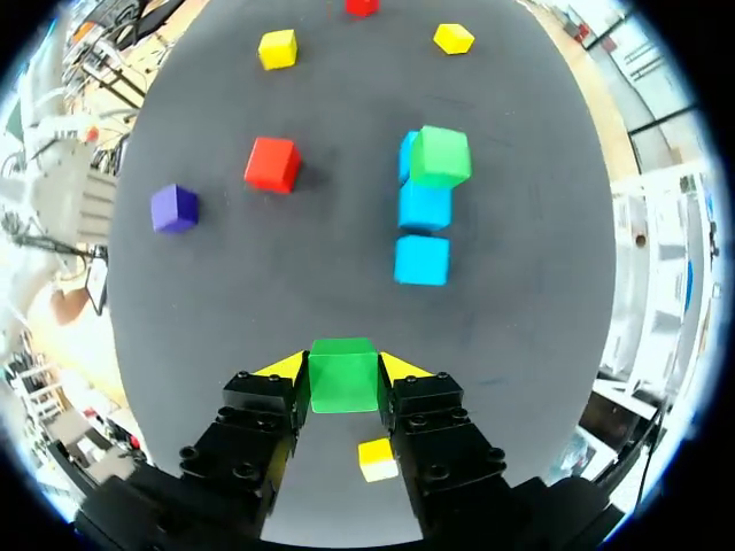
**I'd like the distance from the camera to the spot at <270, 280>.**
18.0 cm

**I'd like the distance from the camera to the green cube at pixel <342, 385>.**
9.4 cm

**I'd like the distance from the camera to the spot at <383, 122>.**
17.8 cm

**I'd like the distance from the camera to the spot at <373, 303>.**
18.2 cm

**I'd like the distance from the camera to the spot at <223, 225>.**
17.8 cm

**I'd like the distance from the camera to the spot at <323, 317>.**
18.2 cm

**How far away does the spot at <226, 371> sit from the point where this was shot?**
18.2 cm

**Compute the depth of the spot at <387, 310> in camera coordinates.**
18.3 cm

